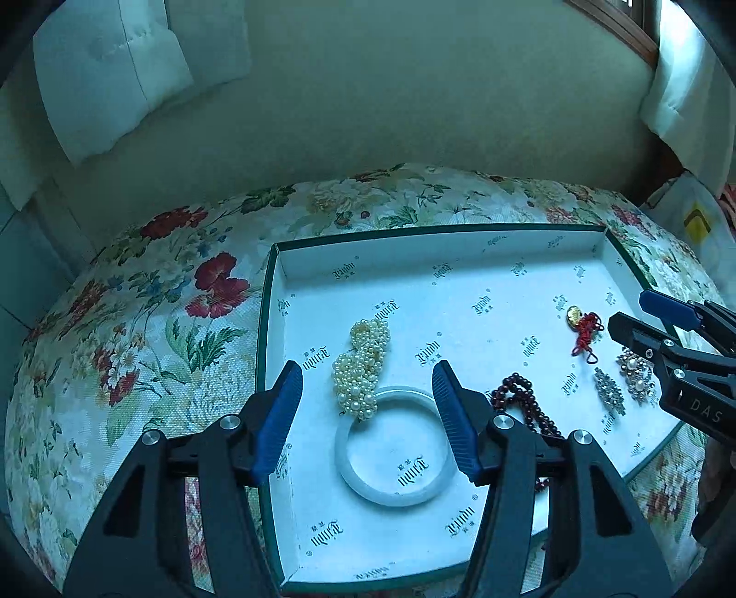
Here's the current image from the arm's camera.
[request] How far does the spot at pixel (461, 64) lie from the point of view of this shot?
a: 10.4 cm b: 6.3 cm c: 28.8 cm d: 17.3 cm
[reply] c
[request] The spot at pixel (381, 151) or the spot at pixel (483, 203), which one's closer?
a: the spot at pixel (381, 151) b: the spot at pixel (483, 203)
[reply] b
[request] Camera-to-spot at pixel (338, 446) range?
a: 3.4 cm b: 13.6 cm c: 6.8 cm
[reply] b
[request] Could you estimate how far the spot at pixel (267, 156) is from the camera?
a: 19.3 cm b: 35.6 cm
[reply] b
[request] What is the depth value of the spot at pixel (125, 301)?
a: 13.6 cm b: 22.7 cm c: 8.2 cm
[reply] b
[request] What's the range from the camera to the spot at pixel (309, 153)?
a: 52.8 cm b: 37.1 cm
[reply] b
